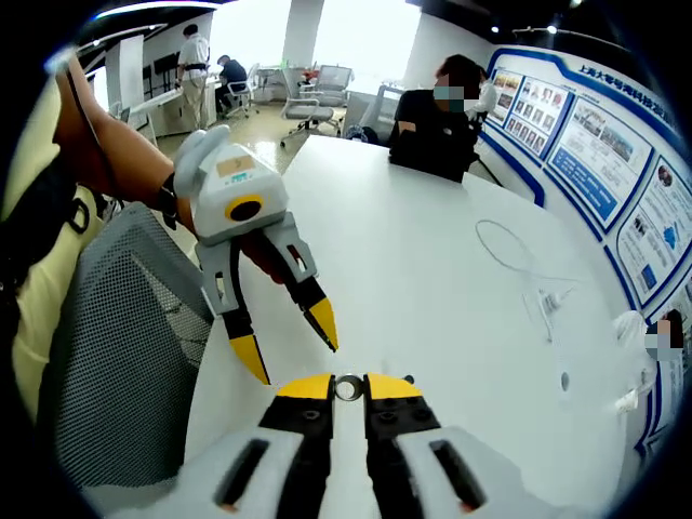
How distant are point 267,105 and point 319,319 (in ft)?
15.234

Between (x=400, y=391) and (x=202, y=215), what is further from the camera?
(x=202, y=215)

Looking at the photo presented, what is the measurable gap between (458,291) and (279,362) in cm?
28.1

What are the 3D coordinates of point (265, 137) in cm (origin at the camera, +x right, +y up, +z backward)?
(-99.4, 151.9, -224.4)

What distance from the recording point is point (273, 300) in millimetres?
272

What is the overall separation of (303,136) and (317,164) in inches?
91.28

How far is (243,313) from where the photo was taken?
0.550 ft

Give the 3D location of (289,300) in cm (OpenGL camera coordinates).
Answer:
(-7.6, -4.1, -27.6)

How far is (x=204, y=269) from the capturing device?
0.160m

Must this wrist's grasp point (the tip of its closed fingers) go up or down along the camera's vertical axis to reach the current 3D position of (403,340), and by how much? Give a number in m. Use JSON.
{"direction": "down", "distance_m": 0.030}

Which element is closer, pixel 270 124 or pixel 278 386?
pixel 278 386

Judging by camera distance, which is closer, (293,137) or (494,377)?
(494,377)

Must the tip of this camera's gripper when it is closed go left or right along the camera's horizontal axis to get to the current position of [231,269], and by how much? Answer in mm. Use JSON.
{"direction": "left", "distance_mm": 102}

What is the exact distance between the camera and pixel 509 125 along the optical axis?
227.4 centimetres

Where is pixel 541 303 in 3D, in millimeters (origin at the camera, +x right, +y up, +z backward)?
(407, -78, -355)

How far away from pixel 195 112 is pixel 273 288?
3.326 meters

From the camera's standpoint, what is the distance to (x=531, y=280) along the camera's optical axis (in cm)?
39.2

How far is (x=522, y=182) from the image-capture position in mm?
2156

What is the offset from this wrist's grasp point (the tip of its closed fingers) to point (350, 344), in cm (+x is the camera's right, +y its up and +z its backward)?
(-0.3, -2.8, -13.0)

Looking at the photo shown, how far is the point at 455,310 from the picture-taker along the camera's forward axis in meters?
0.310

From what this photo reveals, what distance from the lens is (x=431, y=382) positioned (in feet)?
0.782

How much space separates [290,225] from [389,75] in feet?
14.780

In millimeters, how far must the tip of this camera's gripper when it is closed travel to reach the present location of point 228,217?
131

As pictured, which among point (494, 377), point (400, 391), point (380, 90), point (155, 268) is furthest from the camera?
point (380, 90)

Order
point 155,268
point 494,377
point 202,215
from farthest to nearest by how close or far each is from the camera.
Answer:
point 494,377, point 155,268, point 202,215

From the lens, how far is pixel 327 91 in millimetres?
2345

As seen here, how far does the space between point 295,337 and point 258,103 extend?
4791 millimetres
